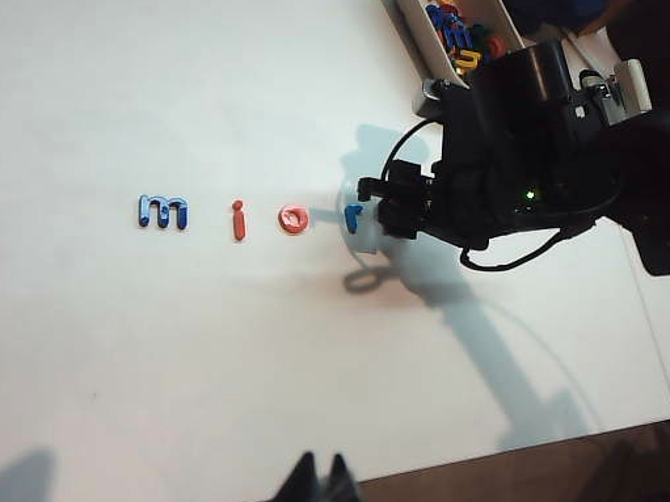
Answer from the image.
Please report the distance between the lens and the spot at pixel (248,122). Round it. 0.52 meters
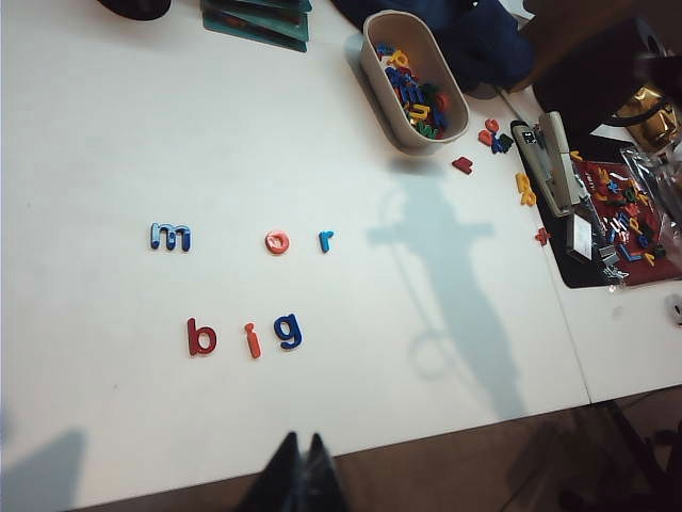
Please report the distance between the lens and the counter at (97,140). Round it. 0.45 meters
